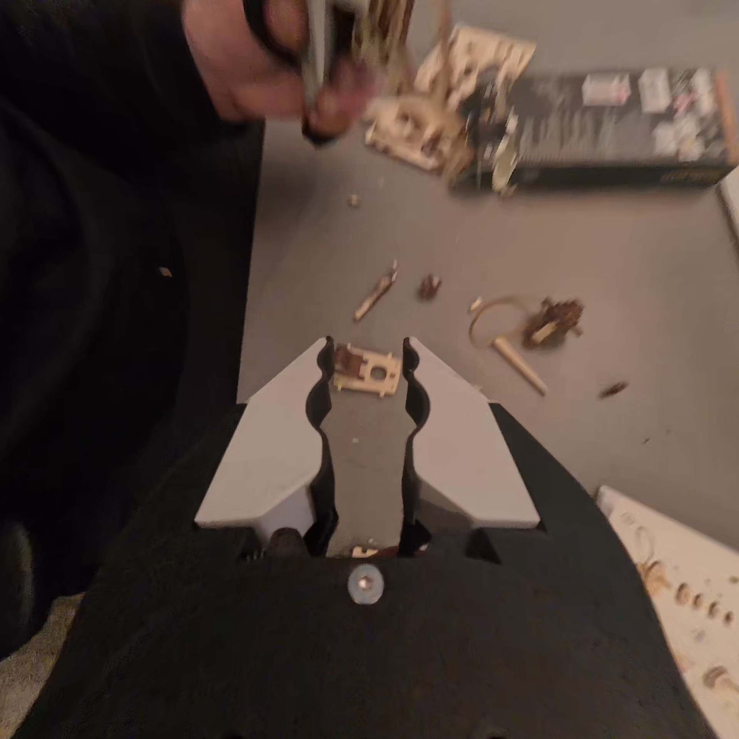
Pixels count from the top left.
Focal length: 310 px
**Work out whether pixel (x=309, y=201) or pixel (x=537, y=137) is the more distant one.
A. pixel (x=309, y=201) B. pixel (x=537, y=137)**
A. pixel (x=309, y=201)

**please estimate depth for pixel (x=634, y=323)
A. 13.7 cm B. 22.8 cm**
B. 22.8 cm

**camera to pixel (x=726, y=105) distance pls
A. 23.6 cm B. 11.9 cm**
A. 23.6 cm

